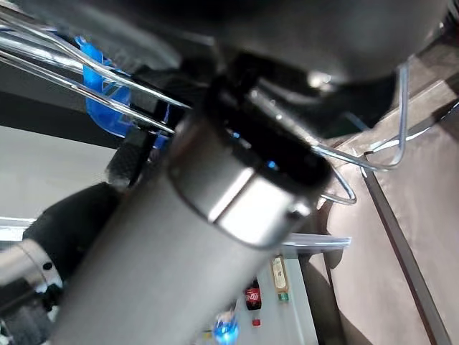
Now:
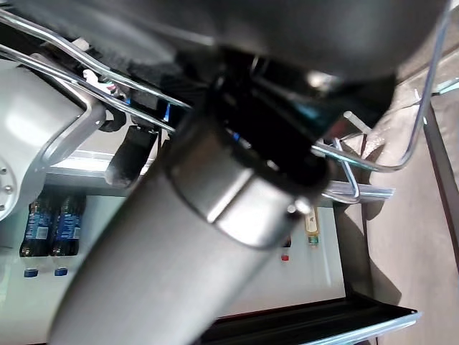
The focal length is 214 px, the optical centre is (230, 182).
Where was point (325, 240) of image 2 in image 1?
[295, 296]
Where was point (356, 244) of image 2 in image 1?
[324, 296]
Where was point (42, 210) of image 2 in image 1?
out of view
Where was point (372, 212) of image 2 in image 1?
[334, 261]
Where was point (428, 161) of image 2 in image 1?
[374, 209]
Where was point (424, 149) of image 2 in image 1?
[369, 199]
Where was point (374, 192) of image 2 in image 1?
[333, 241]
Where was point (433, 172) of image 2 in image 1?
[380, 220]
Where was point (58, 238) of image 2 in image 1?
out of view
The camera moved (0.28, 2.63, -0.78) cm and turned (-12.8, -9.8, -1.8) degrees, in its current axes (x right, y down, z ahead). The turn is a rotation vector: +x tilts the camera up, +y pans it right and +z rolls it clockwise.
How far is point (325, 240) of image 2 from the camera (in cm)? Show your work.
Same point in image 1: (295, 296)
Lens distortion: small
Without the rotation = (295, 296) rotated by (12.8, 9.8, 1.8) degrees = (327, 248)
Disparity in y = 248 - 240 = 8 px, too small to triangulate
Depth: about 91.4 cm
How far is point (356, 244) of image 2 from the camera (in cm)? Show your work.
Same point in image 1: (324, 296)
Lens distortion: small
Without the rotation = (324, 296) rotated by (12.8, 9.8, 1.8) degrees = (357, 251)
Disparity in y = 251 - 244 = 7 px, too small to triangulate
Depth: about 104.7 cm
